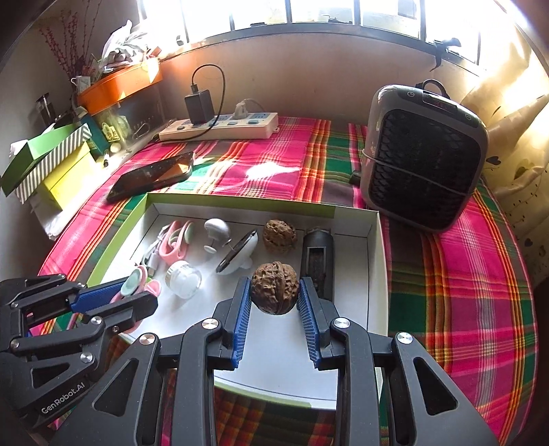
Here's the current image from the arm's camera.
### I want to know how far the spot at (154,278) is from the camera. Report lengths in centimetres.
The spot at (154,278) sits about 18 cm away.

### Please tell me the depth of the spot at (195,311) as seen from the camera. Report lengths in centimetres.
15 cm or so.

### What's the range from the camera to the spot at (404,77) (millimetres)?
272 mm from the camera.

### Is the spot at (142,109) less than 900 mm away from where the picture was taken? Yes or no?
Yes.

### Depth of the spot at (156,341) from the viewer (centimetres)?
I'd estimate 6 cm.

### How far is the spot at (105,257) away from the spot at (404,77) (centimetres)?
That's roughly 55 cm.

